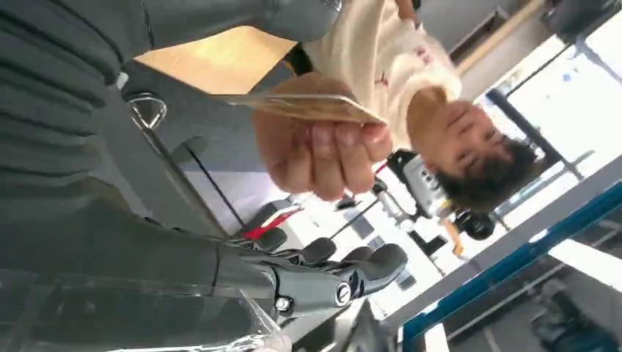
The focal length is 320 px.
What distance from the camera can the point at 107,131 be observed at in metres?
1.180

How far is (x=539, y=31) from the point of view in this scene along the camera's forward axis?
7.646ft

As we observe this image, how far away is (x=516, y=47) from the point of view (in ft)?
7.908

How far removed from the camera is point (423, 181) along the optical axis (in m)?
1.814

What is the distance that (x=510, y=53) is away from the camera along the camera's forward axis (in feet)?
7.999

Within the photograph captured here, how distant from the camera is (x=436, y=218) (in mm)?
1818

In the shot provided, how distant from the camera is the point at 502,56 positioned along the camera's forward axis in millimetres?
2462

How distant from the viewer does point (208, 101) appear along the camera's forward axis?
76.30 inches
